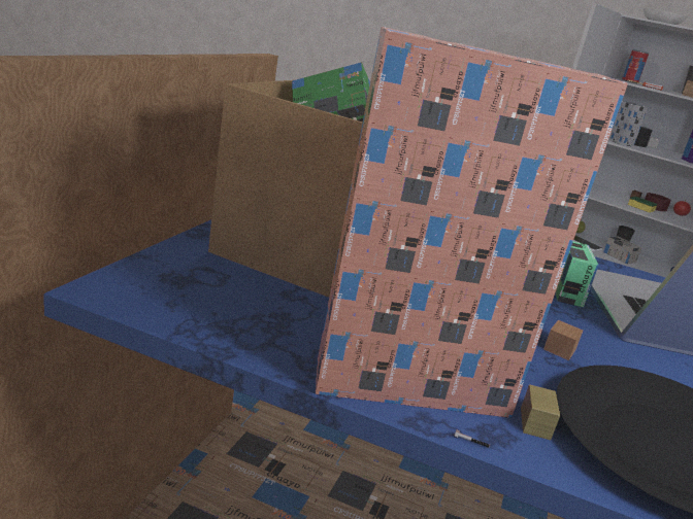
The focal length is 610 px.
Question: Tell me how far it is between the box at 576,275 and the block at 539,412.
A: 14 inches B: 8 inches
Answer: A

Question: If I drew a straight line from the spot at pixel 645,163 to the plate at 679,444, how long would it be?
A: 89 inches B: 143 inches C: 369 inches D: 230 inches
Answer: A

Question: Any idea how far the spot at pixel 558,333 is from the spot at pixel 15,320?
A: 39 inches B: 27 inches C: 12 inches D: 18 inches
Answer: B

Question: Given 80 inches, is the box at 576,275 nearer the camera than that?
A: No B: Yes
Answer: B

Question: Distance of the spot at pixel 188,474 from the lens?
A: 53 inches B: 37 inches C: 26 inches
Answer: A

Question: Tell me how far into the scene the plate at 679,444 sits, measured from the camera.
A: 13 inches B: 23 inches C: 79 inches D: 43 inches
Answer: B

